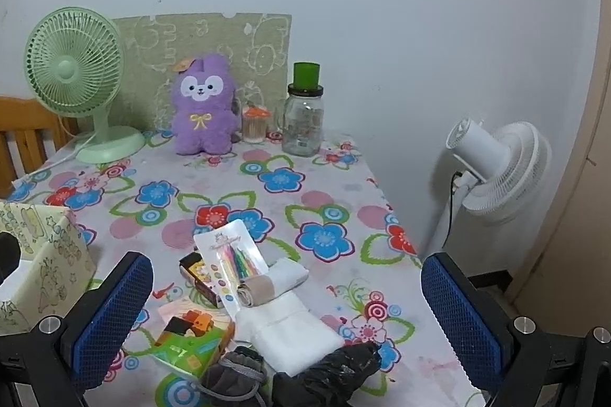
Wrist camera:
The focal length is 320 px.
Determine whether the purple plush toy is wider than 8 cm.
yep

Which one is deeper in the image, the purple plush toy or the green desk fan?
the purple plush toy

